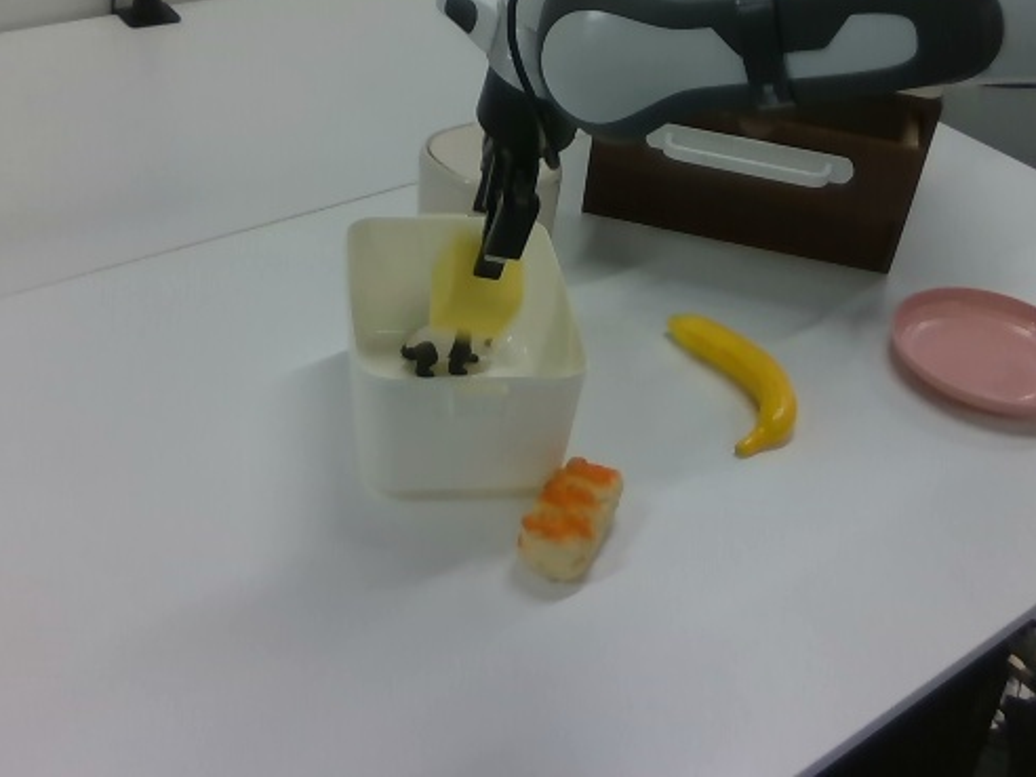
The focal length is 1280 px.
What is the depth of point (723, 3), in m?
0.67
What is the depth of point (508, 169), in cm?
91.2
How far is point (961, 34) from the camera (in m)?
0.62
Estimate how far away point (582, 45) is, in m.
0.70
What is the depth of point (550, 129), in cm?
89.0
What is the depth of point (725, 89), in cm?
68.2
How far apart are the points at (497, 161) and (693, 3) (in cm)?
28.2
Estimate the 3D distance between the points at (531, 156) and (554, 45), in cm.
19.4
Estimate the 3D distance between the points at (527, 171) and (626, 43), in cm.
23.4
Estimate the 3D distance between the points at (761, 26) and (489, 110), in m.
0.28
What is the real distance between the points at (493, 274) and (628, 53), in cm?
31.1
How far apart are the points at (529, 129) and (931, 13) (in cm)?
33.2
